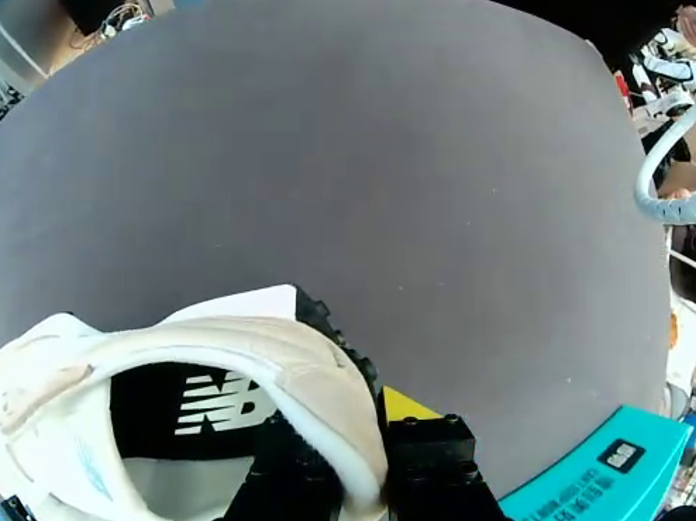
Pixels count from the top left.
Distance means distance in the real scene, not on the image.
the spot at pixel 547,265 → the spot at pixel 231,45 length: 37.9cm.
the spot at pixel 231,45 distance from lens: 21.7cm.
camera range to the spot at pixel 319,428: 7.0cm.
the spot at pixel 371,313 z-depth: 21.9cm.
